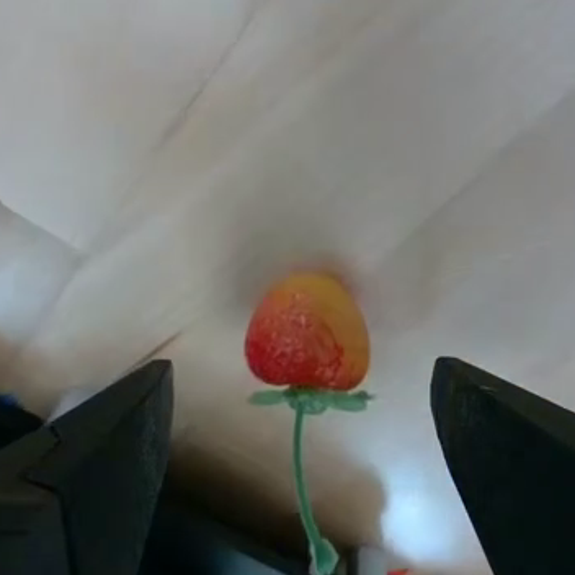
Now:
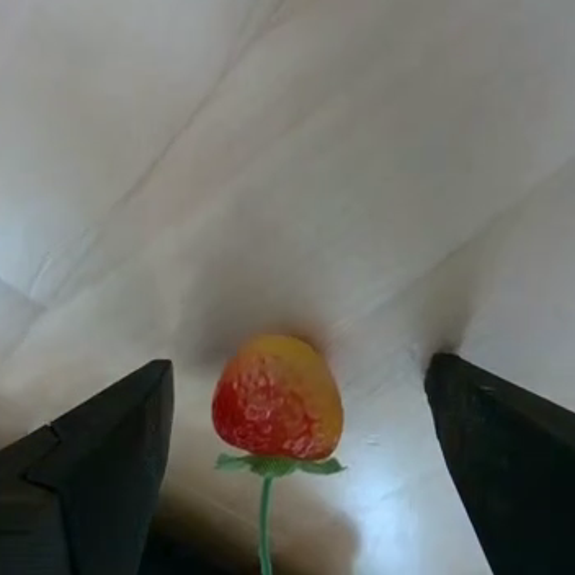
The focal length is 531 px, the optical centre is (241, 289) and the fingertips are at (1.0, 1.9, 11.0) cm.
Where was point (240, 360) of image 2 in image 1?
[273, 295]
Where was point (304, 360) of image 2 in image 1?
[332, 295]
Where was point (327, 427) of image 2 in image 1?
[356, 355]
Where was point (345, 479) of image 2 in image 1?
[373, 426]
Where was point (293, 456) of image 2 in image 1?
[324, 384]
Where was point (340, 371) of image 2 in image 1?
[365, 308]
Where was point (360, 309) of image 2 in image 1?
[379, 246]
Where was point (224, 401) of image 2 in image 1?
[257, 336]
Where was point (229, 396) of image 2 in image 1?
[262, 330]
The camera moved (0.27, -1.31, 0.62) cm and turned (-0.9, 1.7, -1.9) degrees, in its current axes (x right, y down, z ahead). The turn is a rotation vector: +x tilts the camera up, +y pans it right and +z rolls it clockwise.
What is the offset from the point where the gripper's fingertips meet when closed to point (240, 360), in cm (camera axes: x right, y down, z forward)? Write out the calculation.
Match in image 1: (273, 295)
Lens distortion: small
Without the rotation = (273, 295) rotated by (0.9, -1.7, 1.9) degrees = (257, 287)
Shift in y = 287 - 360 = -73 px
Pixels from centre = 287 - 289 = -2 px
Depth = (focal length · move down - pixels from centre · move ahead) / shift = (531 · (-1.31) - (-2) · 0.62) / (-73) = (-695.61 - (-1.24)) / (-73) = -694.37 / (-73) = 9.5 cm
Right of the camera = (x - centre x) · depth / focal length = (240 - 241) · 9.5 / 531 = 0.0 cm
Down from the camera = (y - centre y) · depth / focal length = (360 - 289) · 9.5 / 531 = 1.3 cm
Offset = (right, down, depth) - fingertips = (0.0, 1.3, 9.5) - (1.0, 1.9, 11.0) = (-1.0, -0.6, -1.5) cm
Is that point where the fingertips would close? maybe
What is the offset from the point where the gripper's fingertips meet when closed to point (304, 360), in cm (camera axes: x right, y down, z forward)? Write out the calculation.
Match in image 1: (332, 295)
Lens distortion: small
Without the rotation = (332, 295) rotated by (0.9, -1.7, 1.9) degrees = (316, 289)
Shift in y = 289 - 360 = -71 px
Pixels from centre = 289 - 289 = 0 px
Depth = (focal length · move down - pixels from centre · move ahead) / shift = (531 · (-1.31) - 0 · 0.62) / (-71) = (-695.61 - 0) / (-71) = -695.61 / (-71) = 9.8 cm
Right of the camera = (x - centre x) · depth / focal length = (304 - 241) · 9.8 / 531 = 1.2 cm
Down from the camera = (y - centre y) · depth / focal length = (360 - 289) · 9.8 / 531 = 1.3 cm
Offset = (right, down, depth) - fingertips = (1.2, 1.3, 9.8) - (1.0, 1.9, 11.0) = (0.2, -0.6, -1.2) cm
Is that point where the fingertips would close? yes
